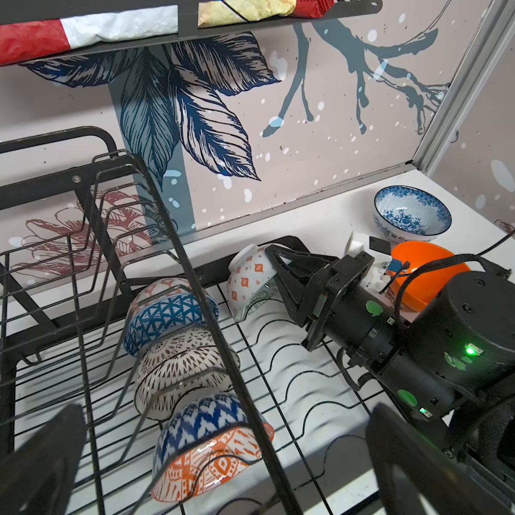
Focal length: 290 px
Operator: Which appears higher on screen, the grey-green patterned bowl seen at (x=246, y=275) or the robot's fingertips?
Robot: The grey-green patterned bowl seen at (x=246, y=275)
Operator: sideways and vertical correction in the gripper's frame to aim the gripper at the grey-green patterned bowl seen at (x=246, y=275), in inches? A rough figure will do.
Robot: Right: 1 in; down: 4 in
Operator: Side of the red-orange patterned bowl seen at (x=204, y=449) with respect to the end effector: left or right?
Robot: Left
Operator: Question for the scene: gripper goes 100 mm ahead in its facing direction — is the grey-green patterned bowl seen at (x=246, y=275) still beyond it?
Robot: Yep
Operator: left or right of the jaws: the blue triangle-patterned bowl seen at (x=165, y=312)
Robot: Left
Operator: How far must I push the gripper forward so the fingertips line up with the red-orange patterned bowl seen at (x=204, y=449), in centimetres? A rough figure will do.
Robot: 7 cm
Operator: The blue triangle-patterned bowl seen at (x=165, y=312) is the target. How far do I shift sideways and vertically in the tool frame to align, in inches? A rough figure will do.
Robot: Left: 2 in; down: 4 in
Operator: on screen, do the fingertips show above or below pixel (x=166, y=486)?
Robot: Above
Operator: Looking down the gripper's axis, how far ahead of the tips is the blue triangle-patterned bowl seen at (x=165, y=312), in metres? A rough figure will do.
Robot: 0.19 m
